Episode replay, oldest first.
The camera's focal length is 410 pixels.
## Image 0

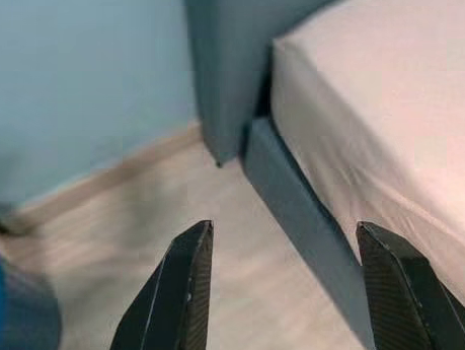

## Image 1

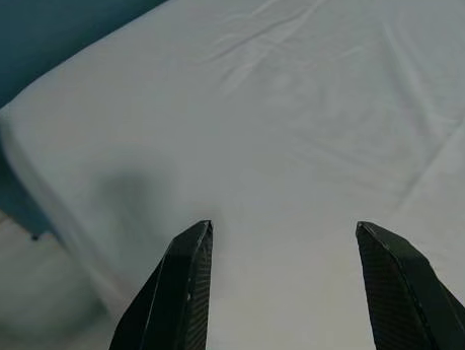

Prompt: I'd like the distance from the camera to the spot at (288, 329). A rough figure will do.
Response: 13 inches

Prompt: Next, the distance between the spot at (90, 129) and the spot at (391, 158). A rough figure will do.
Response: 13 inches

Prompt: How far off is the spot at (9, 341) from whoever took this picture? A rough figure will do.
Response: 33 inches

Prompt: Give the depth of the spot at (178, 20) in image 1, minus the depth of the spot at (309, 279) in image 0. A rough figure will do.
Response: -10 inches

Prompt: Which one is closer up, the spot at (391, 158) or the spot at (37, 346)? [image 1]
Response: the spot at (391, 158)

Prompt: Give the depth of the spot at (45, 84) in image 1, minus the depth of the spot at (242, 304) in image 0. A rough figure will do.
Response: -11 inches

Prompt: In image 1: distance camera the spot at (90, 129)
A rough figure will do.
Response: 17 inches

